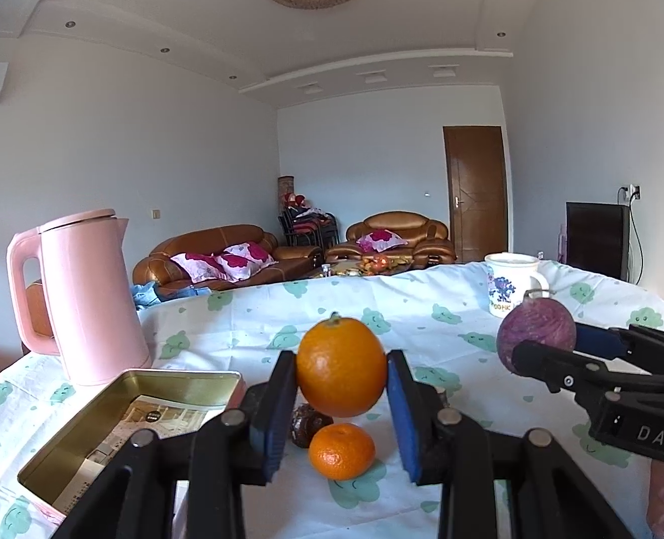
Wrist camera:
Depth of pixel <108, 369> from the viewer?
1.0 feet
At what distance from the camera does pixel <273, 37> appear?
8.5 feet
Report the point-to-point distance between pixel <520, 160> and pixel <108, 369>.
14.0 feet
